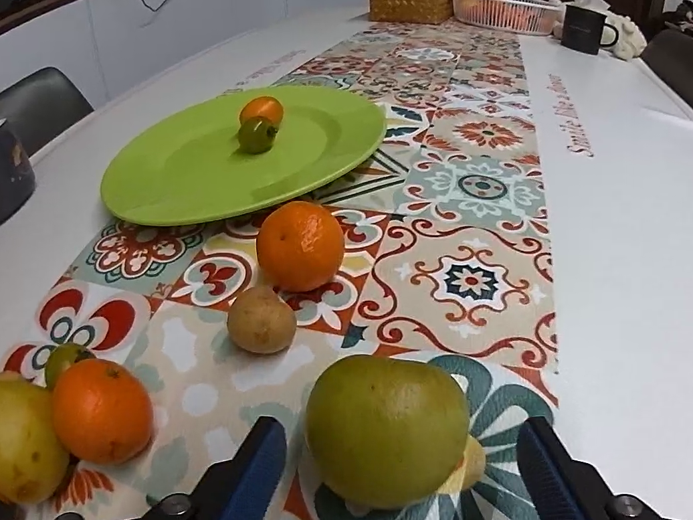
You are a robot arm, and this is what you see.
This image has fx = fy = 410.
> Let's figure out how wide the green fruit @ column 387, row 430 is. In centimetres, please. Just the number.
4.8
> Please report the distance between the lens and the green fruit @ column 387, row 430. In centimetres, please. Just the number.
10.3
